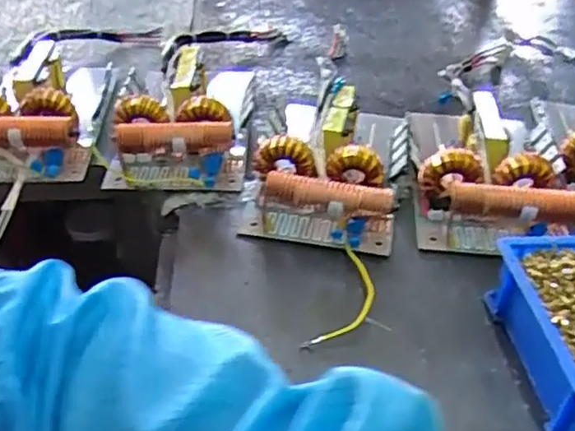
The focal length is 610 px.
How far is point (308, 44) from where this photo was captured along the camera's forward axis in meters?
0.839

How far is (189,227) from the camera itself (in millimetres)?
515

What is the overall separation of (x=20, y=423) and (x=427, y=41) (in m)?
0.792

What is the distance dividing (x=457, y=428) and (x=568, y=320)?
0.097m

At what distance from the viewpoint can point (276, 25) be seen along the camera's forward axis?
87.6 cm

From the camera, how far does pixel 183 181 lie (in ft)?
1.798

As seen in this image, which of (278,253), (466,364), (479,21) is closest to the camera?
(466,364)

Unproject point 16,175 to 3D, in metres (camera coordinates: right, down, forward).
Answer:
(-0.238, -0.035, 0.535)

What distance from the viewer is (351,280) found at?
18.31 inches

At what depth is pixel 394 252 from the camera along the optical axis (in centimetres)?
50.1

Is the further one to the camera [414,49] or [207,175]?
[414,49]

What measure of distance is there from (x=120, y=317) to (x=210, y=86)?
51.6cm

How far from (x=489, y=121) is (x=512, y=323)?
282 millimetres

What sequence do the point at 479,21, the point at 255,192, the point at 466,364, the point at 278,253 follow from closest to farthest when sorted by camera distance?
the point at 466,364 < the point at 278,253 < the point at 255,192 < the point at 479,21

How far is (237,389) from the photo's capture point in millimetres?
235

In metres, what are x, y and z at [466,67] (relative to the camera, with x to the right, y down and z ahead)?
(0.223, -0.186, 0.776)

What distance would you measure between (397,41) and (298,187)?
1.534 feet

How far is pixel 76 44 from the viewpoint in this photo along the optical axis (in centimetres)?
75.0

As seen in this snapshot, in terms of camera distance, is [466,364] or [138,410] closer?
[138,410]

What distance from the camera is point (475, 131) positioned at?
0.566m

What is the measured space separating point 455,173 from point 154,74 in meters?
0.371

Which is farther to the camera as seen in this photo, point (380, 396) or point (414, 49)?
point (414, 49)

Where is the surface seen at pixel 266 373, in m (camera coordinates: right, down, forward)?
(-0.008, 0.061, 0.236)
